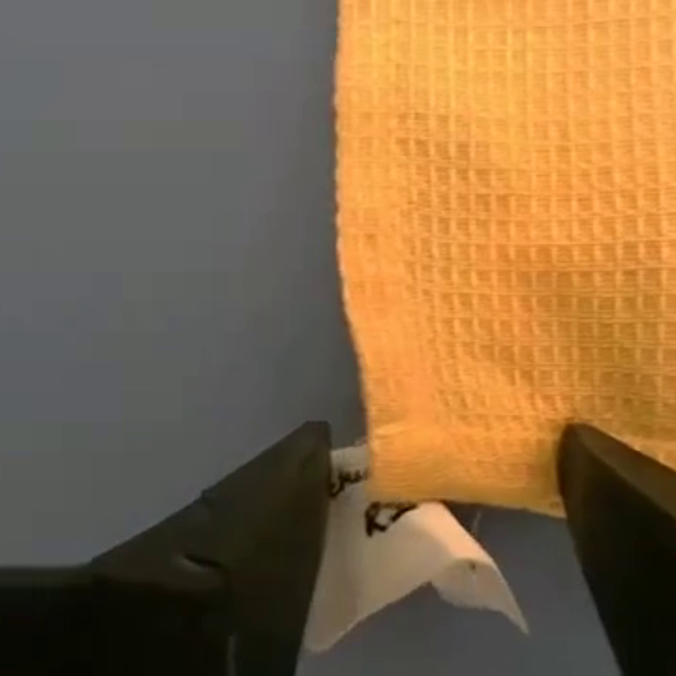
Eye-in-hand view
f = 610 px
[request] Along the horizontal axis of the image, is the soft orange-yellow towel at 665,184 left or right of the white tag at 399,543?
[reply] Right
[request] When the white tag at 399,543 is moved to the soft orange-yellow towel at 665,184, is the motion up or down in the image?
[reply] Up
